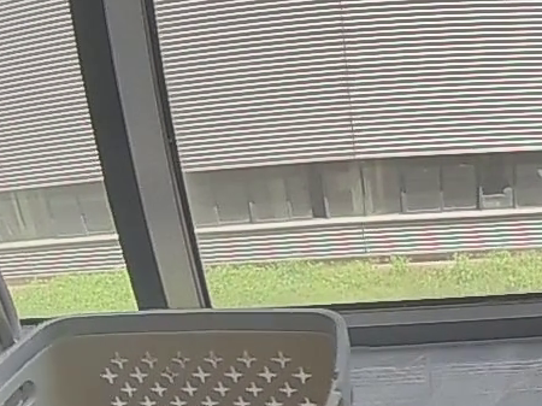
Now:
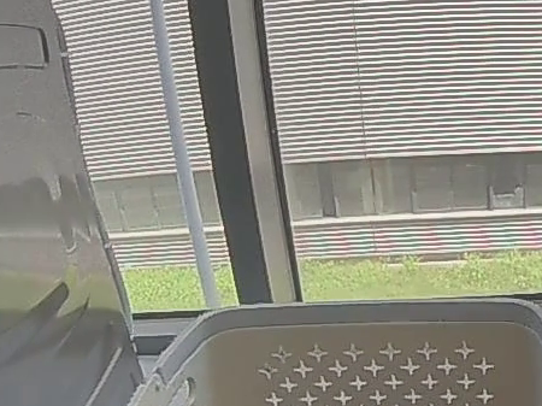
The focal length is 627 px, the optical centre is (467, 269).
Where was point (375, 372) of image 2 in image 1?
[203, 379]
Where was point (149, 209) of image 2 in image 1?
[77, 216]
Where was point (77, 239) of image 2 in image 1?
out of view
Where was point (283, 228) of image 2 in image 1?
[186, 234]
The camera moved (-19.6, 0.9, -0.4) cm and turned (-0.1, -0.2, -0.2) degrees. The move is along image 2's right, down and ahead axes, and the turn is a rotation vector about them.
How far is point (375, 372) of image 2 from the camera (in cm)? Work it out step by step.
Match in image 1: (203, 379)
Lens distortion: too large to triangulate
Depth: about 68.3 cm
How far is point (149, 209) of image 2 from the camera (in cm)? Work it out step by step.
Match in image 1: (77, 216)
Lens distortion: too large to triangulate
Depth: about 115.4 cm
